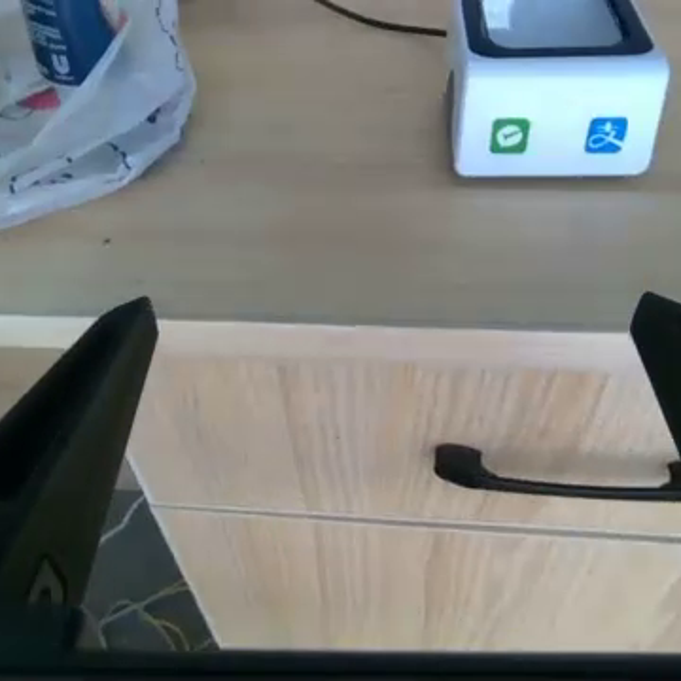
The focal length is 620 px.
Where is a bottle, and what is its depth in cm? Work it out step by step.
Position in the image: (72, 29)
Opposite edges: (33, 42), (110, 42)
Size in the image = 110 - 33 = 77 px
Actual size: about 3.9 cm
Depth = focal length * actual size / size in the image = 620 * 3.9 / 77 = 31.4 cm
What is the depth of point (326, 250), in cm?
24.5
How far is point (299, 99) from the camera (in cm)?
33.7
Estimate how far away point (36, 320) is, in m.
0.225
